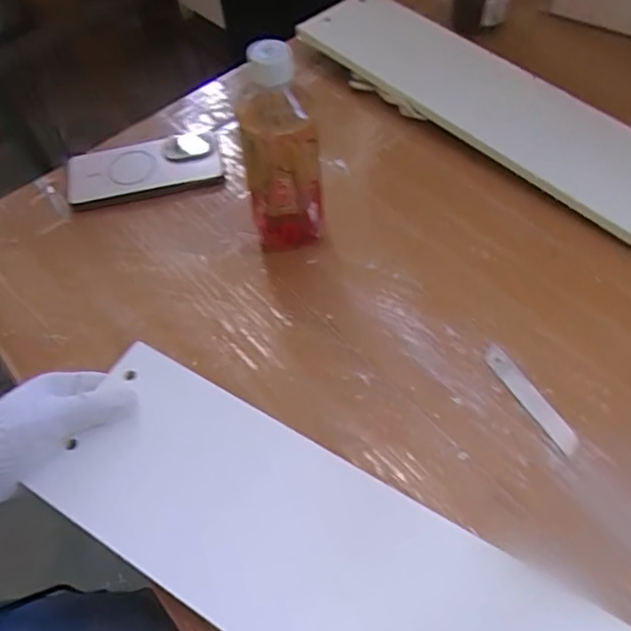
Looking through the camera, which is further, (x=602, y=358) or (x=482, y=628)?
(x=602, y=358)

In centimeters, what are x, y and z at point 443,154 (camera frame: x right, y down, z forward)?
(14.0, -17.7, 58.4)

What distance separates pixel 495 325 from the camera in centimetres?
46.2

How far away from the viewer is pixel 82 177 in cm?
58.3

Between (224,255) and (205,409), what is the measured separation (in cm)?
17.2

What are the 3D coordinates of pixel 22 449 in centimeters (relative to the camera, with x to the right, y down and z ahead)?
(-19.7, 9.0, 35.9)

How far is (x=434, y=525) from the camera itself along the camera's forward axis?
0.356 metres

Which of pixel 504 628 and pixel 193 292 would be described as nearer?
pixel 504 628

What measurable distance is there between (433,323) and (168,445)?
0.240 metres

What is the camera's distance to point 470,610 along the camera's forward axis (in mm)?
329

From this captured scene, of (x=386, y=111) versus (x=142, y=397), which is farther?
(x=386, y=111)

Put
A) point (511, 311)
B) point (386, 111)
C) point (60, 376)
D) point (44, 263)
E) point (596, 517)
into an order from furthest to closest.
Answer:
point (386, 111) > point (44, 263) > point (511, 311) > point (60, 376) > point (596, 517)

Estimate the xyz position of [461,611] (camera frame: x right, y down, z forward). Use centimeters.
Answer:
(9.1, 18.3, 33.0)

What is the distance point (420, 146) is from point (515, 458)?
13.93 inches

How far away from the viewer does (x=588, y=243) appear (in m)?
0.508

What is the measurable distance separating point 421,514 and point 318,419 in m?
0.111

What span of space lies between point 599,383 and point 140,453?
0.362 meters

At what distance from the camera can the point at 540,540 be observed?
36.1cm

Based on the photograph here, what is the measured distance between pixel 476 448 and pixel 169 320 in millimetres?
282

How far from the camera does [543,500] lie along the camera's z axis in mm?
377

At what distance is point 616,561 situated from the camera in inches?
13.60

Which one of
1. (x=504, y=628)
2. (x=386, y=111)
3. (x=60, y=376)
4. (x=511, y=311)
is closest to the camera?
(x=504, y=628)

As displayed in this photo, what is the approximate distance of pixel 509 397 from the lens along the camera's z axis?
0.419 m
